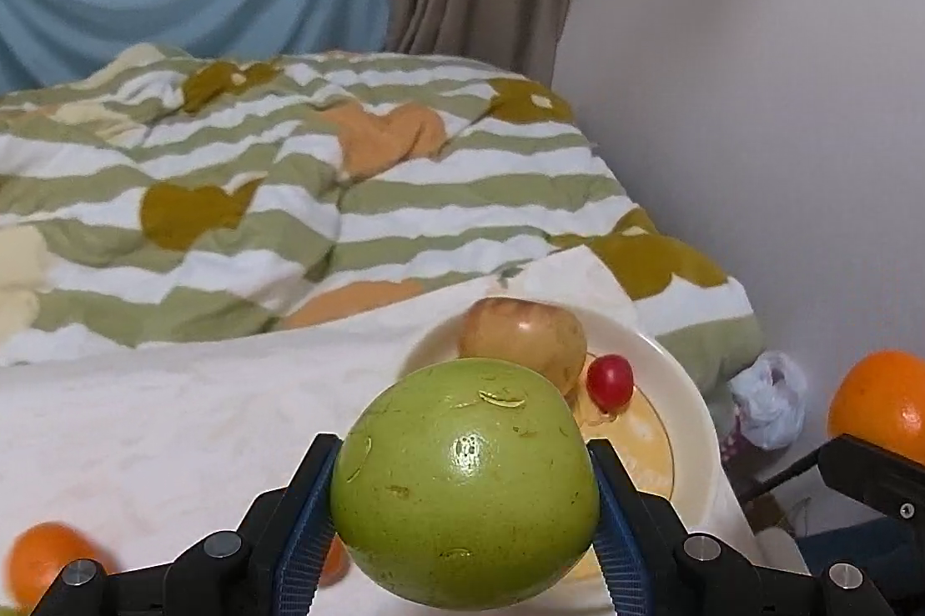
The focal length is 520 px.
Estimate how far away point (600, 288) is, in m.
0.385
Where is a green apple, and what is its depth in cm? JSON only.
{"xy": [465, 486], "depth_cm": 8.3}
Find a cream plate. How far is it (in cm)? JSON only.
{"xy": [669, 390], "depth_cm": 31.2}
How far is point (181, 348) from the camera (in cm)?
31.4
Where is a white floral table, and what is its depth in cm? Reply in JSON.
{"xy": [152, 423], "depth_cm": 26.3}
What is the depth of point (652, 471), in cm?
29.0
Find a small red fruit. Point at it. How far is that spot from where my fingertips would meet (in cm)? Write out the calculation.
Where the fingertips would meet: pixel (465, 450), depth ~ 13.1 cm
Small red fruit: pixel (610, 379), depth ~ 30.6 cm
Forward = object depth - fingertip depth = 30.6 - 13.1 = 17.5 cm
Right of the fingertips ~ 8.9 cm
Down from the fingertips ~ 0.4 cm
Total distance = sqrt(forward**2 + right**2 + down**2) = sqrt(17.5**2 + 8.9**2 + 0.4**2) = 19.6 cm
